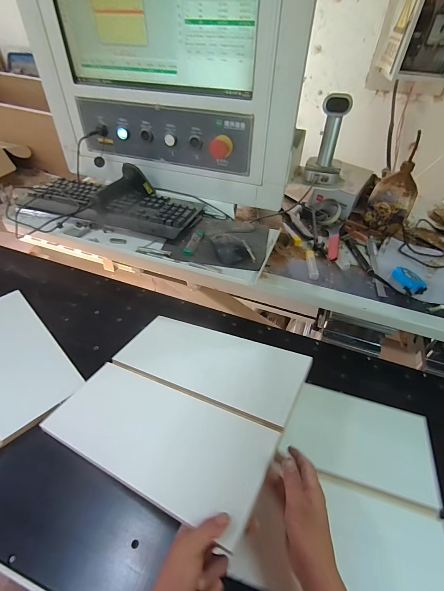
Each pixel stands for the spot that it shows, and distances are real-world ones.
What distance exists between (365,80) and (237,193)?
1978mm

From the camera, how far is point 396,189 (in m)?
0.802

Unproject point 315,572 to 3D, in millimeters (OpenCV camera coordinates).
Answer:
(110, 327, 353)

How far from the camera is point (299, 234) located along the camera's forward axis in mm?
848

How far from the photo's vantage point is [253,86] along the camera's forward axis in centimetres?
58.7

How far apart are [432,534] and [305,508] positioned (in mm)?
249

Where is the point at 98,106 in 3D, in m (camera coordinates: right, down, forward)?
(-0.302, -0.462, 0.732)

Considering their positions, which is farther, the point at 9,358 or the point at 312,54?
the point at 312,54

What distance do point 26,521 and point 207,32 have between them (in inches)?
35.68

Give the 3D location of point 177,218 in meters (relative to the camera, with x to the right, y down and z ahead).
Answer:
(-0.101, -0.177, 0.683)

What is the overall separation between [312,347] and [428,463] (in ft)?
1.010

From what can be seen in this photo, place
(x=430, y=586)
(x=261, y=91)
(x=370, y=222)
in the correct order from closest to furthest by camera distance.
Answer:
(x=430, y=586) → (x=261, y=91) → (x=370, y=222)

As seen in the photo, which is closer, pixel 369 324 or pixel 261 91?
pixel 261 91

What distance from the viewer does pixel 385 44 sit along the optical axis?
68.20 inches

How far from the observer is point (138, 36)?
60.5cm

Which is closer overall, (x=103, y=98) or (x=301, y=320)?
(x=103, y=98)

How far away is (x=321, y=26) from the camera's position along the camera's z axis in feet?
6.287

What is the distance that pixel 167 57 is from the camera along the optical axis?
614 mm

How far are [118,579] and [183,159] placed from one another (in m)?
0.801

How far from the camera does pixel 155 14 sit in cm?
57.1

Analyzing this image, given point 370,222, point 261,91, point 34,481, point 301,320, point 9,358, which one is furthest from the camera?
point 301,320

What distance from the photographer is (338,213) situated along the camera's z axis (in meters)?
0.883

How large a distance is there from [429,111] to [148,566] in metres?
2.768
